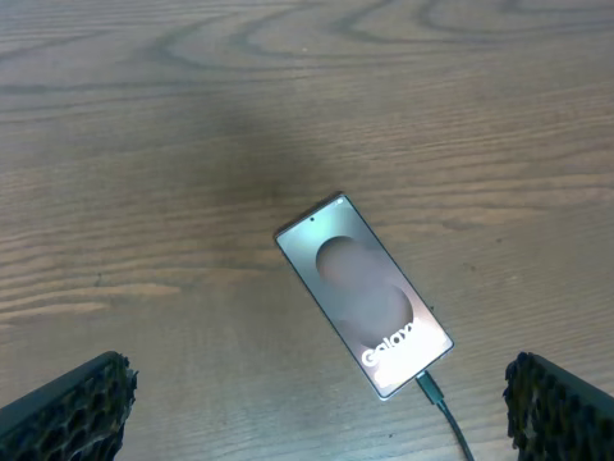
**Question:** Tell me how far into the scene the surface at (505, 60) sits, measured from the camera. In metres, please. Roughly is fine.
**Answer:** Its depth is about 0.44 metres.

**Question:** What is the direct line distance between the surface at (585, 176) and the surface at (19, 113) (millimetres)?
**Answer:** I'd say 556 millimetres.

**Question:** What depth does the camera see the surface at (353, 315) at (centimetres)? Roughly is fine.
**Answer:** I'd estimate 35 centimetres.

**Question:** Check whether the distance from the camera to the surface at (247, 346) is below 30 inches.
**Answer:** Yes.

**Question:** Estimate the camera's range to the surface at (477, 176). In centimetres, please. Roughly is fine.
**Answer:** Somewhere near 40 centimetres.

